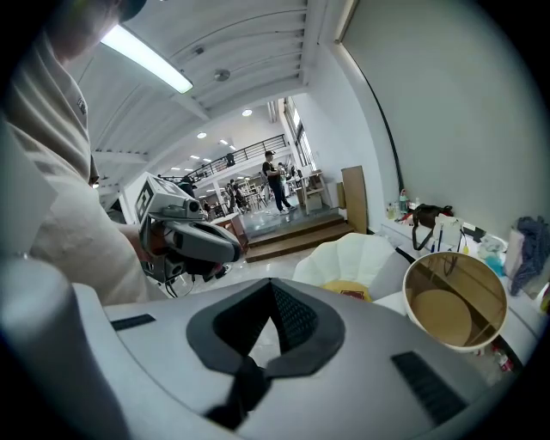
Depth-wise, how much farther is the surface at column 200, row 123 than the surface at column 357, row 282? Answer in a sentence. Answer: From the viewpoint, the surface at column 200, row 123 is farther than the surface at column 357, row 282 by approximately 1.24m.
Depth-wise, how much farther is the surface at column 326, row 229 than the surface at column 202, row 249? Answer in a sentence. Answer: From the viewpoint, the surface at column 326, row 229 is farther than the surface at column 202, row 249 by approximately 2.04m.
Depth-wise, how much farther is the surface at column 285, row 234 than the surface at column 300, row 252? Answer in a sentence. Answer: From the viewpoint, the surface at column 285, row 234 is farther than the surface at column 300, row 252 by approximately 0.39m.
